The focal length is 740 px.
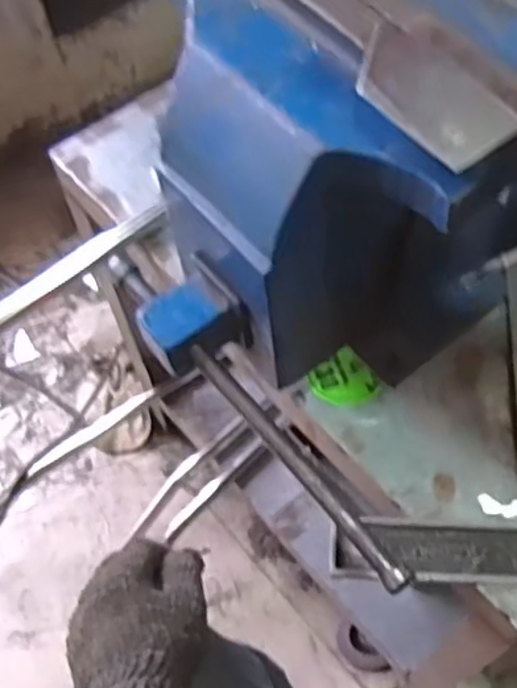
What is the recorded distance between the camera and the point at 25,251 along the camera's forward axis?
55.06 inches

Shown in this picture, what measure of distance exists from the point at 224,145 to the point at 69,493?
32.15 inches

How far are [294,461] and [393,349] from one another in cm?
16.5

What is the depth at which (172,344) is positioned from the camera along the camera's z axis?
19.87 inches

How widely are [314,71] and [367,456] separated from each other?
0.276 m

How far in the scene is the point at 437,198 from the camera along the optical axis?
392 millimetres

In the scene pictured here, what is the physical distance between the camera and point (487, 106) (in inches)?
15.30

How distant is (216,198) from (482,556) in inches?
12.13

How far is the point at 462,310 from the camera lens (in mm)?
638

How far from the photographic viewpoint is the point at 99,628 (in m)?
0.486

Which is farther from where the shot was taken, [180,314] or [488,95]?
[180,314]

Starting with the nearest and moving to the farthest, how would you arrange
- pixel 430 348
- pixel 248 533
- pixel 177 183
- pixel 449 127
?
pixel 449 127, pixel 177 183, pixel 430 348, pixel 248 533

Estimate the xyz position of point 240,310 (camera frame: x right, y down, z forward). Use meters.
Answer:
(-0.010, -0.018, 0.511)

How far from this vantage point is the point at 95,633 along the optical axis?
0.490 metres

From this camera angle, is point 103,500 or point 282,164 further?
point 103,500

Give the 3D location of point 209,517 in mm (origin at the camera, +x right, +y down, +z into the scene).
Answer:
(-73, 270, 1104)

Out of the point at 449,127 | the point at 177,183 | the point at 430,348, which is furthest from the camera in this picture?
the point at 430,348

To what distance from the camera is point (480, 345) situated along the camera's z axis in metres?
0.624

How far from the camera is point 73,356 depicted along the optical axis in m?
1.271

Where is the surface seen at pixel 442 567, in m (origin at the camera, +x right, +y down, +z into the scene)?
(0.135, 0.165, 0.512)

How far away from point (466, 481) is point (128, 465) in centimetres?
71.1

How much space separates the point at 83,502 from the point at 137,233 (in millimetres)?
574

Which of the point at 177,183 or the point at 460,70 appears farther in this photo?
the point at 177,183
